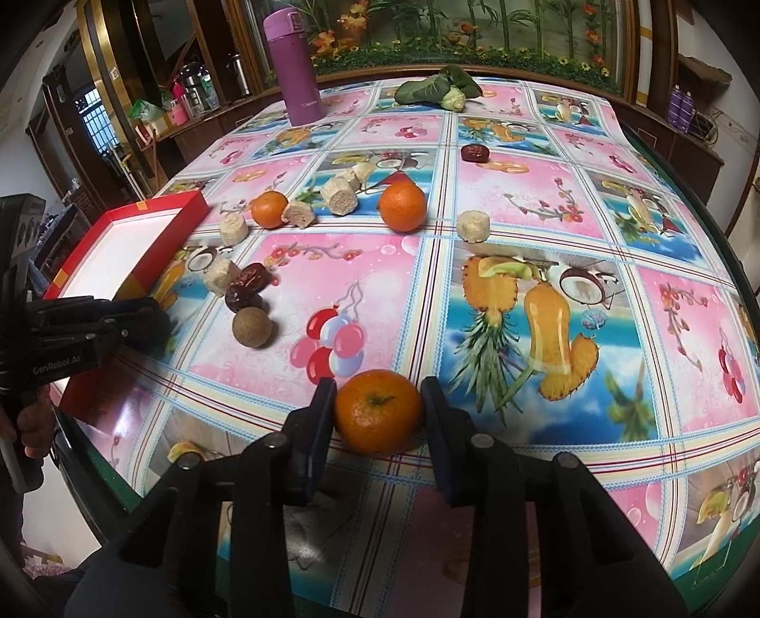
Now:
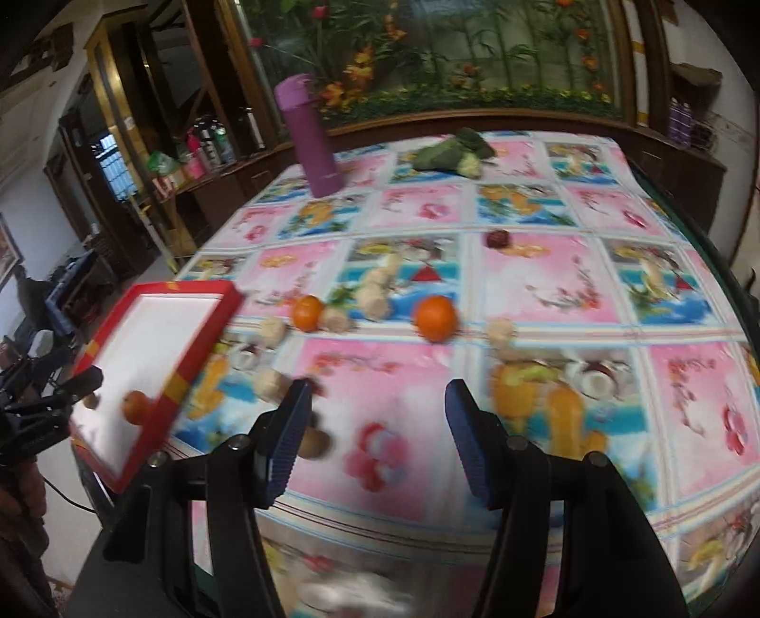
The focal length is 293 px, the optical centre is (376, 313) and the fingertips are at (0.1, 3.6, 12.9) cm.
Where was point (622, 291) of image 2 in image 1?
[607, 214]
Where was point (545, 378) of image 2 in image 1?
[524, 275]
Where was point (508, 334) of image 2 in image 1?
[480, 224]
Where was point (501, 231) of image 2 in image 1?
[479, 147]
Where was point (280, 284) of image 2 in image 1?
[247, 194]
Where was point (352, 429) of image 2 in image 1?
[302, 316]
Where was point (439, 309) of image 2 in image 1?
[405, 196]
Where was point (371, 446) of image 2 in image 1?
[321, 333]
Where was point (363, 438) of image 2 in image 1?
[313, 325]
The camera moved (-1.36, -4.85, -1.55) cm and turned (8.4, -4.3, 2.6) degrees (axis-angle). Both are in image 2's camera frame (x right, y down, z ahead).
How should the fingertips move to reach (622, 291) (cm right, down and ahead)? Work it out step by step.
Same point in image 1: (607, 214)
Lens distortion: too large to triangulate
Depth ≈ 19.6 cm
Right of the camera ≈ 22.5 cm
Down from the camera ≈ -2.0 cm
Offset = (right, down, depth) − fingertips = (22.5, -2.0, 19.6) − (0.1, 3.6, 12.9) = (22.4, -5.6, 6.7) cm
Between the fingers? no
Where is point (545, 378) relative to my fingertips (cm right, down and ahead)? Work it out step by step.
Same point in image 1: (524, 275)
Lens distortion: too large to triangulate
Depth ≈ 17.0 cm
Right of the camera ≈ 11.4 cm
Down from the camera ≈ 4.4 cm
Offset = (right, down, depth) − fingertips = (11.4, 4.4, 17.0) − (0.1, 3.6, 12.9) = (11.3, 0.8, 4.1) cm
Between the fingers? no
